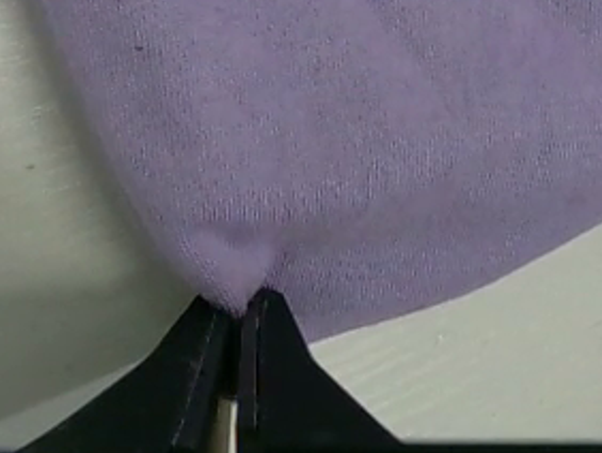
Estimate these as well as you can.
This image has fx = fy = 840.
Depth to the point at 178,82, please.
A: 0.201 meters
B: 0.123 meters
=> B: 0.123 meters
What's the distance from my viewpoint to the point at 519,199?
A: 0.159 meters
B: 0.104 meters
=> A: 0.159 meters
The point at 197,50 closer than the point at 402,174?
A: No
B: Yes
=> B: Yes
